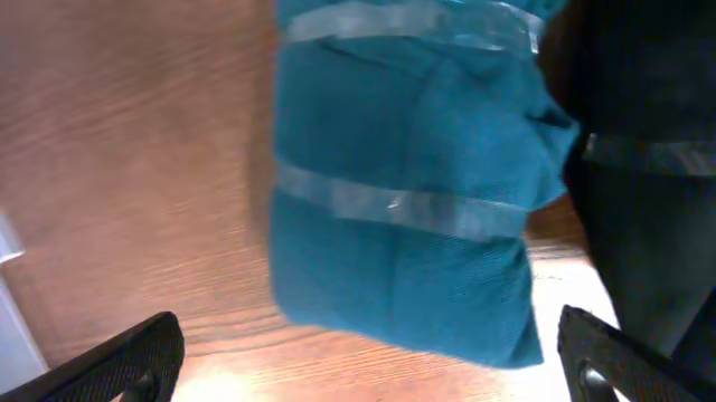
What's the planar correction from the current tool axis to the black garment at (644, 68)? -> 0.105 m right, 0.060 m up
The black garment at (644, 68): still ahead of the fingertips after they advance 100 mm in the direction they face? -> no
